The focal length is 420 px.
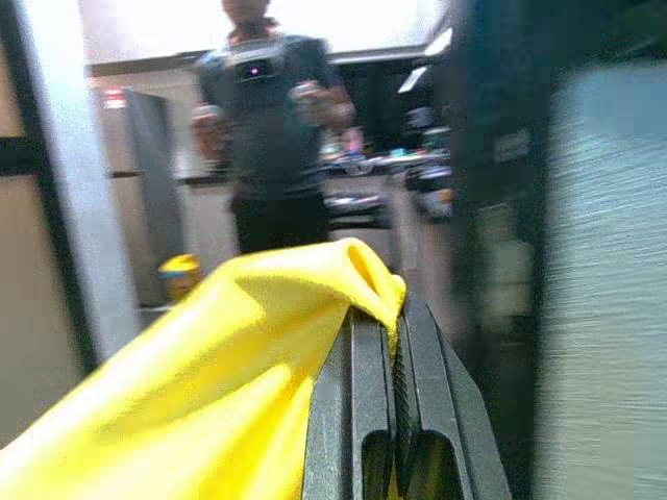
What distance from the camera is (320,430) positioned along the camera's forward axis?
0.226 ft

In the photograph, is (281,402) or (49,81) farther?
(49,81)

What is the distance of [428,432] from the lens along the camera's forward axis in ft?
0.21

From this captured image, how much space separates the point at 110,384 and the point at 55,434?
0.01 m

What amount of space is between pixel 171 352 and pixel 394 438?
65 mm

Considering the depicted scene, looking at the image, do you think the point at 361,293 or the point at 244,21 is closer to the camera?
the point at 361,293

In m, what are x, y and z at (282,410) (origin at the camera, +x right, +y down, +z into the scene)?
(-0.011, 0.037, 0.095)

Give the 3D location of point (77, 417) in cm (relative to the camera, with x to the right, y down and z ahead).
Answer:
(-6.3, 4.2, 10.4)

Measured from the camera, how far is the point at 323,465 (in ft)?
0.21

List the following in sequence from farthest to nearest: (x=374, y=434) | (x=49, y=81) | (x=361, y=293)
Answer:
(x=49, y=81), (x=361, y=293), (x=374, y=434)

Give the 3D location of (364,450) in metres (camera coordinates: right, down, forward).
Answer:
(0.005, 0.032, 0.065)

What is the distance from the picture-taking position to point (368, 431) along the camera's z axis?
0.07 m

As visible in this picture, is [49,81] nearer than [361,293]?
No

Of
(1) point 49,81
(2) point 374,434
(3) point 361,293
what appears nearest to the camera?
(2) point 374,434

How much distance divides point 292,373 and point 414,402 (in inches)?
1.41

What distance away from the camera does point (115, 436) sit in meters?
0.10

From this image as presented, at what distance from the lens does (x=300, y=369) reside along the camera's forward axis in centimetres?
9.9

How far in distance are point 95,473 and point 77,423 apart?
0.01 meters

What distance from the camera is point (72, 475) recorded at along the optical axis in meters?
0.10

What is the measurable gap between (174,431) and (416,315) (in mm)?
65

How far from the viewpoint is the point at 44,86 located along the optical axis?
1.02 m

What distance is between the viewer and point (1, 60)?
947mm
